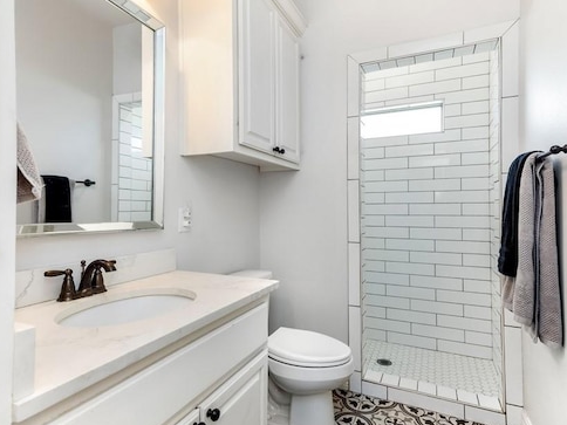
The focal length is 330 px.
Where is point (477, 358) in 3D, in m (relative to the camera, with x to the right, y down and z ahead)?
(1.43, 1.08, 2.41)

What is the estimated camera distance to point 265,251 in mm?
2242

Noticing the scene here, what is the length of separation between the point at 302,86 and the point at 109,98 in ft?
4.08

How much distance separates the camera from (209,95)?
1.49 m

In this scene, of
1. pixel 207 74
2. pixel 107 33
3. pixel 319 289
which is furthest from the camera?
pixel 319 289

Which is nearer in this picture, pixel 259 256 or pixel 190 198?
pixel 190 198

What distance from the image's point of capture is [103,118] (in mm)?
1246

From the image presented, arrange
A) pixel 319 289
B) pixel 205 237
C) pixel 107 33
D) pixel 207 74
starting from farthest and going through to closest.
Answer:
1. pixel 319 289
2. pixel 205 237
3. pixel 207 74
4. pixel 107 33

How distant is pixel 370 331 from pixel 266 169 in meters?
1.64

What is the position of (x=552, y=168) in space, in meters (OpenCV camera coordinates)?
(0.96, -0.16, 1.17)

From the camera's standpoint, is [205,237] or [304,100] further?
[304,100]

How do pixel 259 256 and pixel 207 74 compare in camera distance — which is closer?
pixel 207 74

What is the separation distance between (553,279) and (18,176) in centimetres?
152

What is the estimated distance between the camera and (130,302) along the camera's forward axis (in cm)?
117

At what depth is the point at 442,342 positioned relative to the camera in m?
2.53

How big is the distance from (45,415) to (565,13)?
5.76ft

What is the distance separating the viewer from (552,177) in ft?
3.74

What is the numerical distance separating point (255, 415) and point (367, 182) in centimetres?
203

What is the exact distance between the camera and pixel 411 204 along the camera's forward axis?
2.62 meters

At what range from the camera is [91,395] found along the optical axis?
615 mm

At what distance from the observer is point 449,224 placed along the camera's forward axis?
8.18ft

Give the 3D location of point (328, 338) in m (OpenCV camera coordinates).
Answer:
(0.24, 0.67, 1.75)

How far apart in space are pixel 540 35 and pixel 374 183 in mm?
1526
